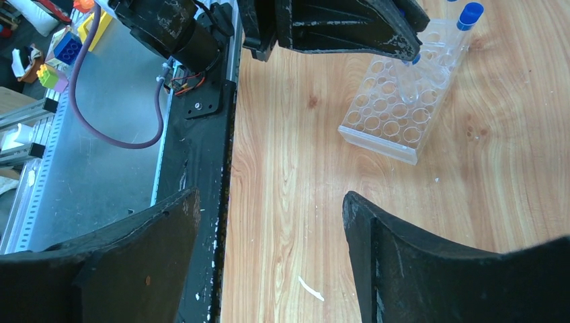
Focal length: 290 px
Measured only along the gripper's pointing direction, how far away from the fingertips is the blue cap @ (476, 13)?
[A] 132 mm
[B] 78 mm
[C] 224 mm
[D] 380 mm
[A]
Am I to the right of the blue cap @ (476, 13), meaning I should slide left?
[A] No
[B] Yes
[A]
